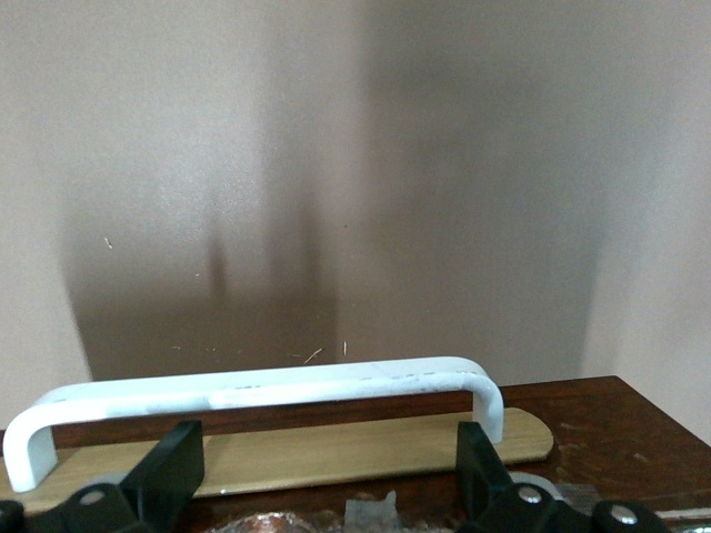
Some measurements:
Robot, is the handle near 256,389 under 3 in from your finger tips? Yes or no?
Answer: Yes
